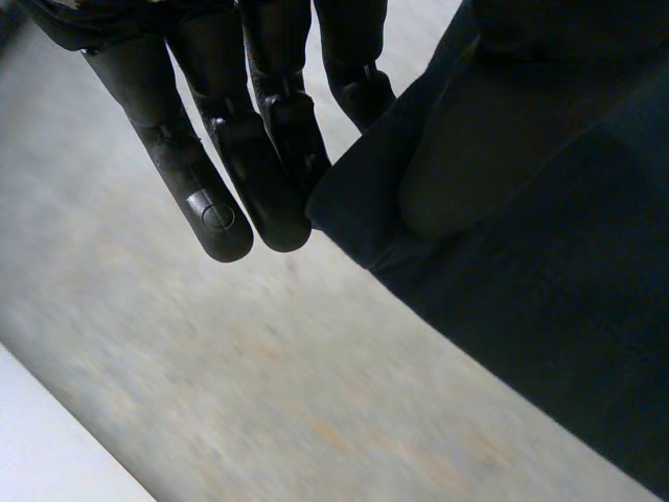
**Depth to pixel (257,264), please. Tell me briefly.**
Along the camera's viewing axis, pixel (257,264) is 61.0 cm out.

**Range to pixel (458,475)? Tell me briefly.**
The camera sees pixel (458,475) at a depth of 50.3 cm.

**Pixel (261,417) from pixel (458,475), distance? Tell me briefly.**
The real-world distance between pixel (261,417) and pixel (458,475) is approximately 26.9 cm.

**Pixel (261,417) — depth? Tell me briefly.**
Seen from the camera, pixel (261,417) lies at a depth of 57.6 cm.

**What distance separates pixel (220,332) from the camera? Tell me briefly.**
The distance between the lens and pixel (220,332) is 60.7 cm.

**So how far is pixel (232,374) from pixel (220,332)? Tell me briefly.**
As the crow flies, pixel (232,374) to pixel (220,332) is 6.5 cm.

